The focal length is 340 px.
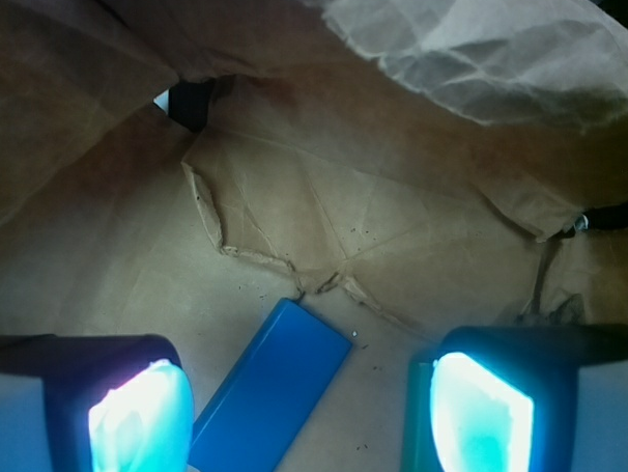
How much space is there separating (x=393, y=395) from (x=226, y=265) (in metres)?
0.082

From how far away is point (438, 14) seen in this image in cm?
4.7

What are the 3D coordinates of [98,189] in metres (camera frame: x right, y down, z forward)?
(-0.083, -0.018, 0.125)

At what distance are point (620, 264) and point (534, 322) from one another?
1.38 inches

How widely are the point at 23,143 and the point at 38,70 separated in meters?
0.023

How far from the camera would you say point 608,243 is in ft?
0.363

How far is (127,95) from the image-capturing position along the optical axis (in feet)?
0.268

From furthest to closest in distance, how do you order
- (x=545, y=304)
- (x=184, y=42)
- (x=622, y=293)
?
(x=545, y=304) > (x=622, y=293) > (x=184, y=42)

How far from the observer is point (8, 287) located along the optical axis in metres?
0.107

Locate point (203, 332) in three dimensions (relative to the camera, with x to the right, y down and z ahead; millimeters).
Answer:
(-42, 37, 129)

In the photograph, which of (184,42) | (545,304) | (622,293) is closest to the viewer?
(184,42)

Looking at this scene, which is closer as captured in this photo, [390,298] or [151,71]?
[151,71]

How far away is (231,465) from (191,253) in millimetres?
77

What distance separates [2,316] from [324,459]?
126 millimetres

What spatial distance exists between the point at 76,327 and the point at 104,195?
0.170 ft

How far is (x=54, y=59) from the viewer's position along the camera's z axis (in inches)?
2.34

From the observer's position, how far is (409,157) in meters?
0.142

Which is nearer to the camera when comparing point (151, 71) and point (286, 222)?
point (151, 71)

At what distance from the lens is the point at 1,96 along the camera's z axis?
0.197 feet

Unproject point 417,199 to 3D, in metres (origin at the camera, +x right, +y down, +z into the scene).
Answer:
(0.043, -0.015, 0.144)

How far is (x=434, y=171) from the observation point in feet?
0.467

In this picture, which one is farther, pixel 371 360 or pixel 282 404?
pixel 371 360

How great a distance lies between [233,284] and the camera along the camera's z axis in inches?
5.29
